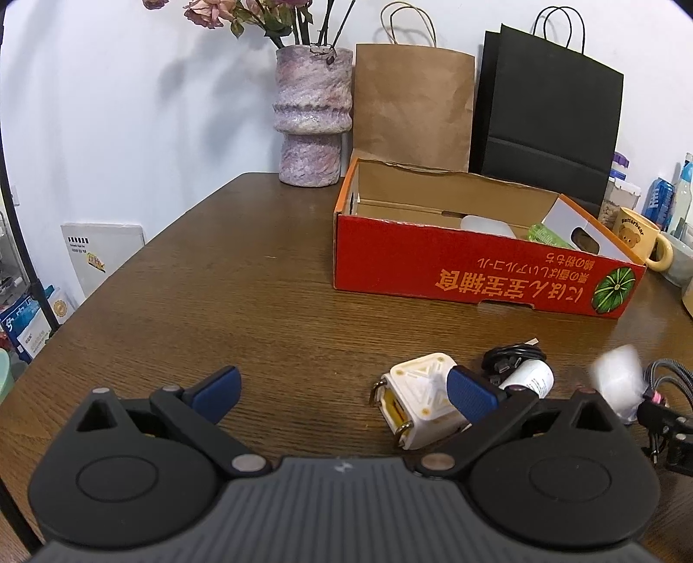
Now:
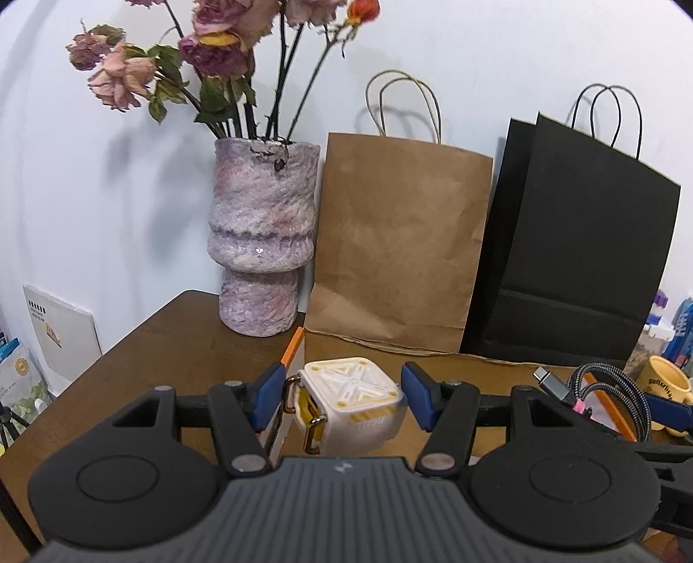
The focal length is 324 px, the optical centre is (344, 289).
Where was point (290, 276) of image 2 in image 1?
[336, 140]
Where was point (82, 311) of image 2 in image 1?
[131, 225]
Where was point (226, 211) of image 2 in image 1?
[291, 93]
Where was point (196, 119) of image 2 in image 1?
[264, 35]
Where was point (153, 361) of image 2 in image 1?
[237, 205]
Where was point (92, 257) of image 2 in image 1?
[144, 171]
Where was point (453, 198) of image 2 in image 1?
[449, 82]
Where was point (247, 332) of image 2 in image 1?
[306, 184]
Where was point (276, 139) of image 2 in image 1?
[325, 45]
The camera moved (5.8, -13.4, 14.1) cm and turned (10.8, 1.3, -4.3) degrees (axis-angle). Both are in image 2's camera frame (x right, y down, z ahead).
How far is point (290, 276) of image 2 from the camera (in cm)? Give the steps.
Match in image 1: (336, 140)
Lens distortion: too large to triangulate
Estimated depth: about 40.1 cm
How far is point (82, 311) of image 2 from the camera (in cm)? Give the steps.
Match in image 1: (131, 225)
Lens distortion: too large to triangulate
Estimated depth: about 61.0 cm
